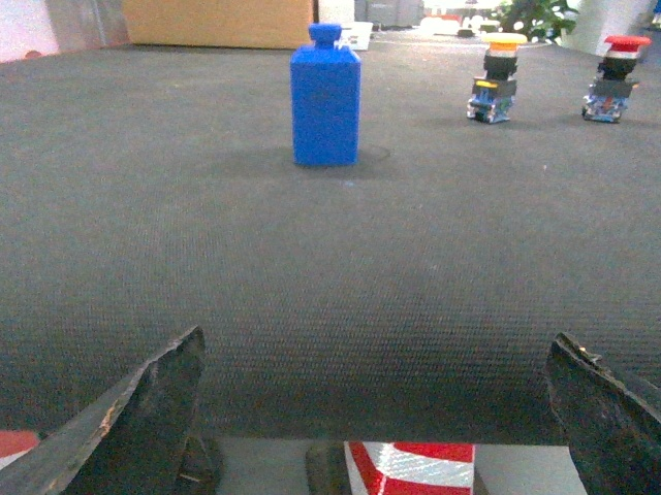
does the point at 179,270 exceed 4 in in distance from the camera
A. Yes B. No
A
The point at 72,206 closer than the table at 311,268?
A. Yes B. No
B
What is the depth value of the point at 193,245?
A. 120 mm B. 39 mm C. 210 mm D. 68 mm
C
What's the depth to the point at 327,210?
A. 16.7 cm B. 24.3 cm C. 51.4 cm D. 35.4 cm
B
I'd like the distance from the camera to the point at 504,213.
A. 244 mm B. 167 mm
A
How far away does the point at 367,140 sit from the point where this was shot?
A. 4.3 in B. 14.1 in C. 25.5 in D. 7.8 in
B
